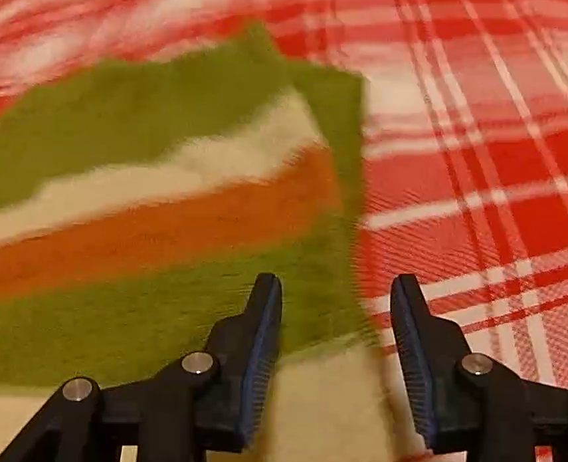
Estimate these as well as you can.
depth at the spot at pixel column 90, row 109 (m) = 0.24
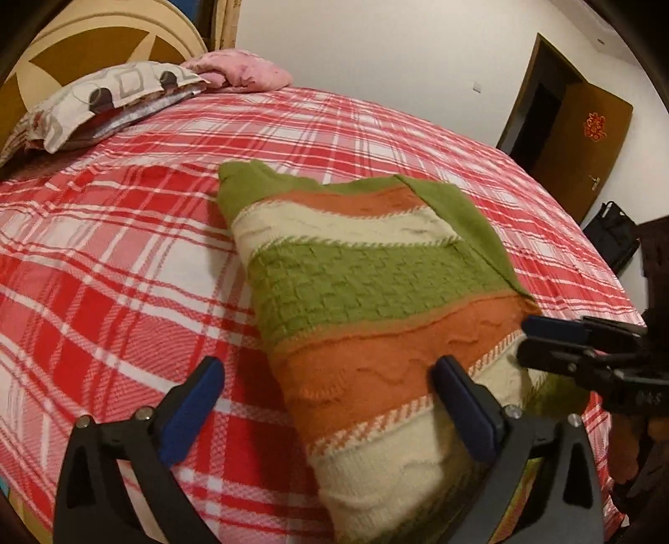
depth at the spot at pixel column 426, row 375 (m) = 0.09
